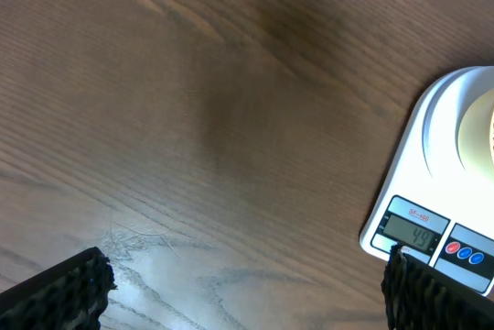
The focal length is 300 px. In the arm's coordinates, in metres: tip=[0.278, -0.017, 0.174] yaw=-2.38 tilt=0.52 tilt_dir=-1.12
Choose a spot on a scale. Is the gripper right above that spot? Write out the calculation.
Scale: at (442, 212)
Spot straight below the gripper: (215, 209)
Error right in the image ~ 0.217 m
Error up in the image ~ -0.003 m
Image right, in the arm's axes = (cos(yaw), sin(yaw)) = (cos(-2.38), sin(-2.38)) = (-0.724, -0.690)
Image up, in the arm's axes = (-sin(yaw), cos(yaw)) = (0.690, -0.724)
Move = error right * image right + error up * image up = 0.217 * (-0.724, -0.690) + (-0.003) * (0.690, -0.724) = (-0.159, -0.148) m
Goal = tip + move = (0.278, -0.017) + (-0.159, -0.148) = (0.119, -0.165) m
Length of the move = sqrt((-0.159)**2 + (-0.148)**2) = 0.217 m
Lined up (within 0.02 m)? 0.217 >= 0.02, so no
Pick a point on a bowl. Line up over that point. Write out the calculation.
Bowl: at (477, 126)
Spot straight below the gripper: (215, 209)
Error right in the image ~ 0.208 m
Error up in the image ~ 0.073 m
Image right, in the arm's axes = (cos(yaw), sin(yaw)) = (cos(-2.38), sin(-2.38)) = (-0.724, -0.690)
Image up, in the arm's axes = (-sin(yaw), cos(yaw)) = (0.690, -0.724)
Move = error right * image right + error up * image up = 0.208 * (-0.724, -0.690) + 0.073 * (0.690, -0.724) = (-0.100, -0.196) m
Goal = tip + move = (0.278, -0.017) + (-0.100, -0.196) = (0.178, -0.213) m
Length of the move = sqrt((-0.100)**2 + (-0.196)**2) = 0.220 m
Lined up already (within 0.02 m)? 0.220 >= 0.02, so no
